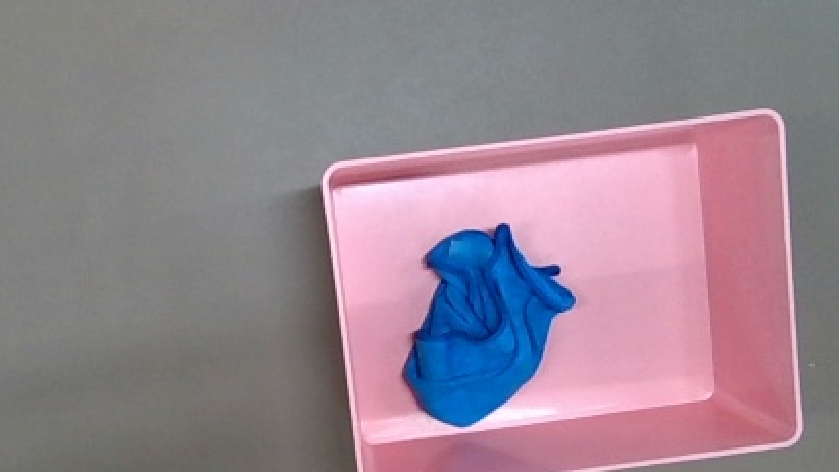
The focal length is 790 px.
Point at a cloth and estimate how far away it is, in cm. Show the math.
Location: (480, 340)
Opposite edges: (426, 410), (517, 250)
Apparent span = √((517 − 426)² + (410 − 250)²) = 184 px
Actual span ≈ 14.7 cm
Depth = focal length × actual span ÷ apparent span = 790 × 14.7 ÷ 184 = 63.1 cm
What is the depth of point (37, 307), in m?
0.639
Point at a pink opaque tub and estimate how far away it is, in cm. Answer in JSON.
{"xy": [662, 217], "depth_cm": 63.7}
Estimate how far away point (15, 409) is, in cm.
64.9
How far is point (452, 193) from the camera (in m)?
0.633
